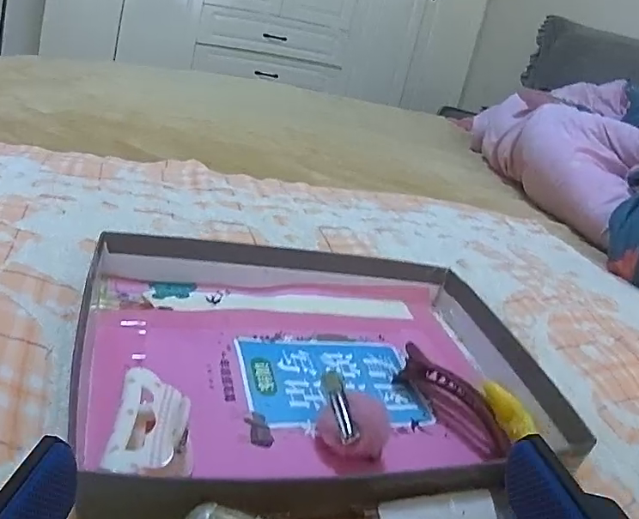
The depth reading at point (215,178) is 61.7 cm.
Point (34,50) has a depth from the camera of 262.2 cm.
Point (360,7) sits 264.9 cm from the camera.
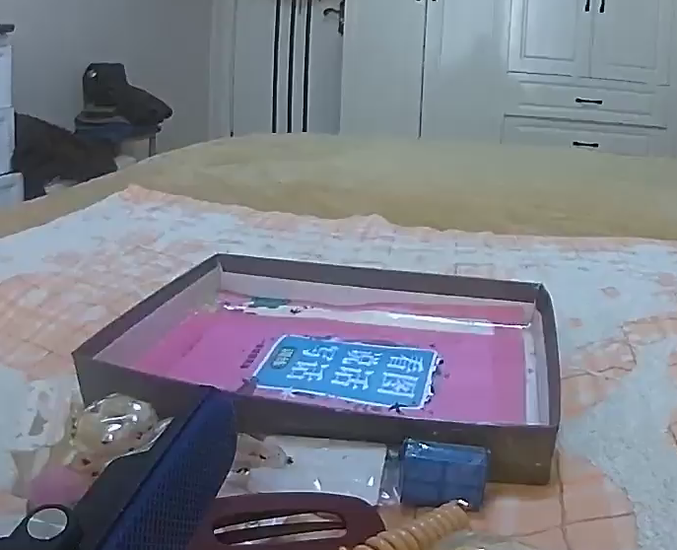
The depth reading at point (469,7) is 260.5 cm.
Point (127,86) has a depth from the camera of 252.6 cm.
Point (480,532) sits 26.6 cm from the camera.
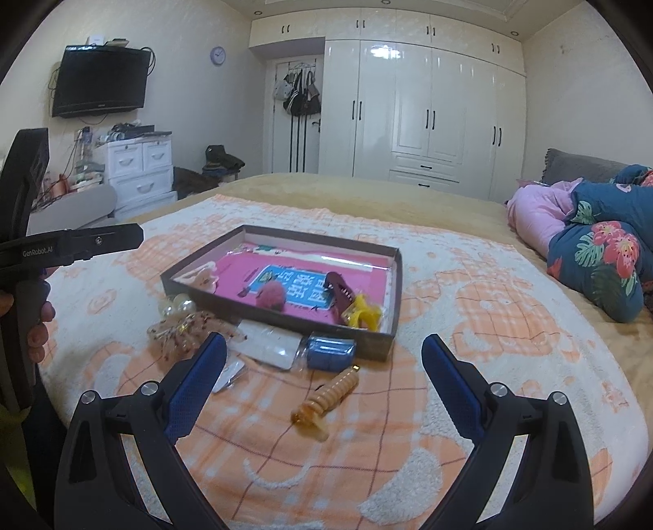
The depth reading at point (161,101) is 140.4 cm.
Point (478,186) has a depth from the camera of 229.6 cm.
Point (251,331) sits 24.7 cm from the camera.
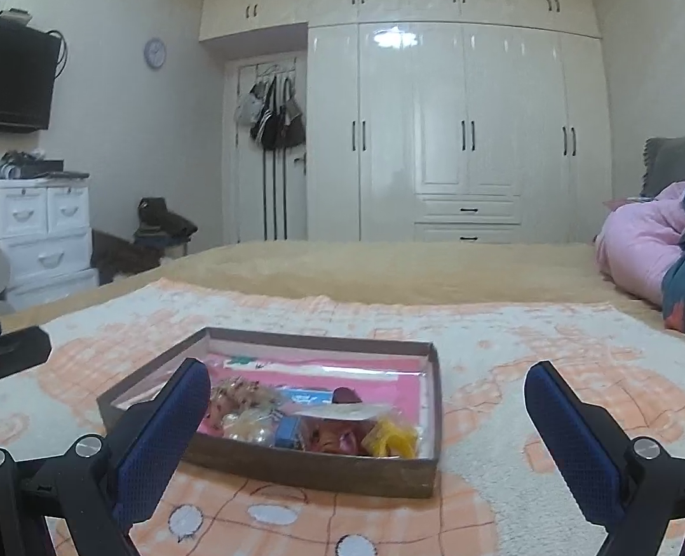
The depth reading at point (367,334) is 57.6 cm.
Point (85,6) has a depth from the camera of 148.8 cm.
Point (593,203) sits 248.4 cm from the camera.
